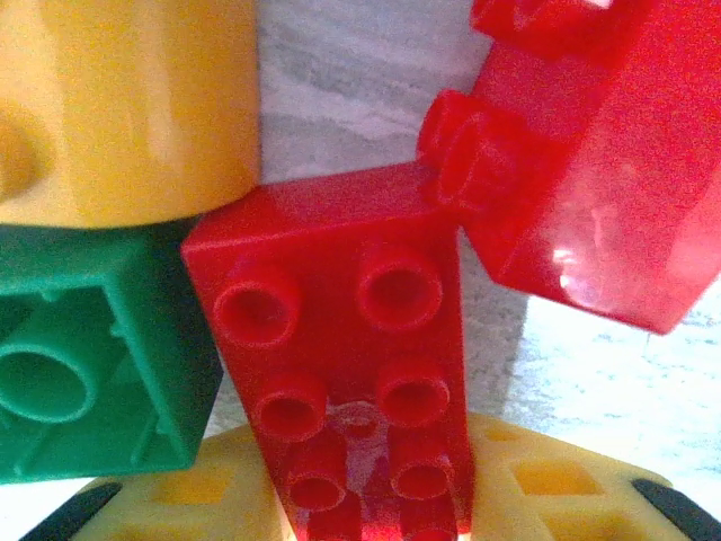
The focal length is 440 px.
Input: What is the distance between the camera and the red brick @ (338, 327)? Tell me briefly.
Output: Depth: 5.5 cm.
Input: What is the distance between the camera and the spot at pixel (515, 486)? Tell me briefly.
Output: Depth: 6.2 cm.
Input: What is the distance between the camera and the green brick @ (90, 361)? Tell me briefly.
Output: Depth: 5.3 cm.
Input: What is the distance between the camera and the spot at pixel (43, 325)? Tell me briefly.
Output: Depth: 5.2 cm.
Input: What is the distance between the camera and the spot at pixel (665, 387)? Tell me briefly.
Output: Depth: 8.9 cm.
